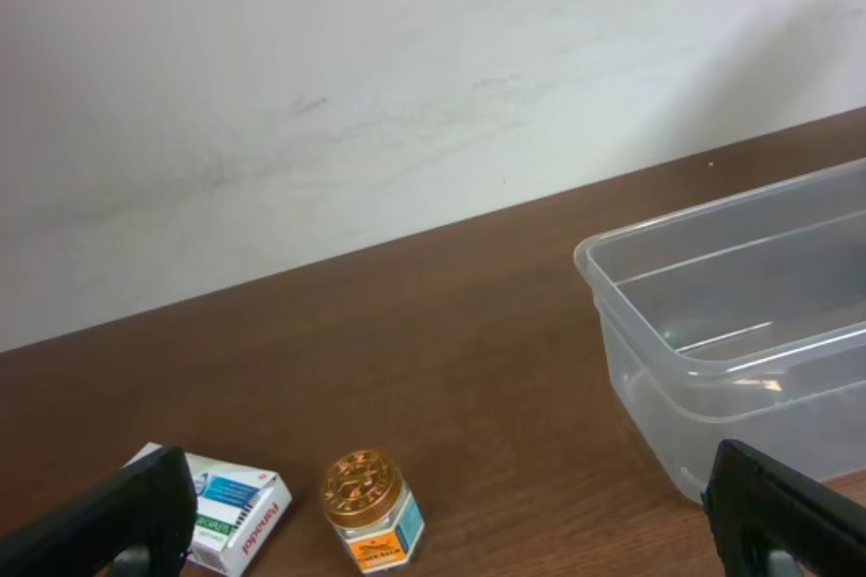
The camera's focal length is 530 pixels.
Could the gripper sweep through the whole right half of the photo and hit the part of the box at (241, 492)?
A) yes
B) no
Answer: B) no
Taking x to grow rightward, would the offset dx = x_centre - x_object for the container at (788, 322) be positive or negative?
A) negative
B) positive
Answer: A) negative
